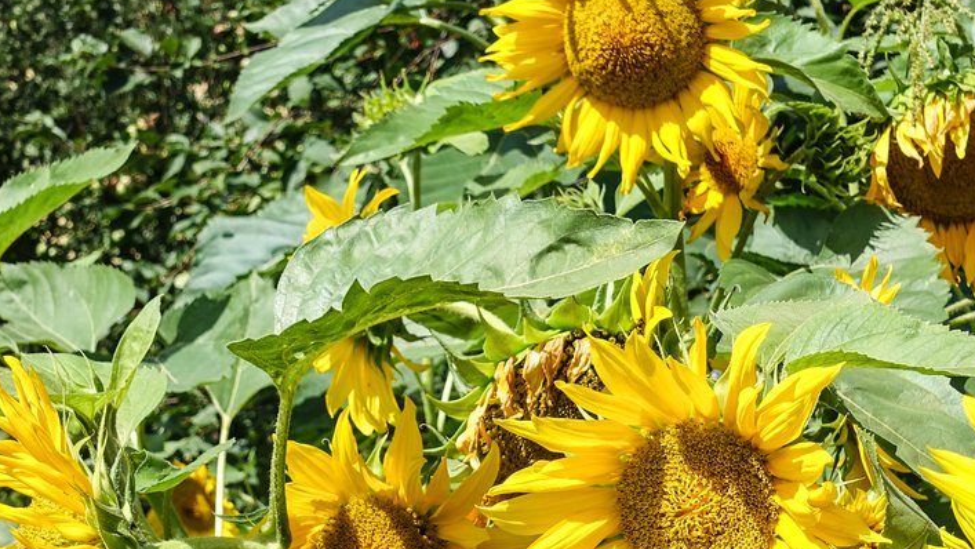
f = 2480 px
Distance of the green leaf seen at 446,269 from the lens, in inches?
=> 46.6 in
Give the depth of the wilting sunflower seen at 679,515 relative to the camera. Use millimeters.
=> 1204 mm
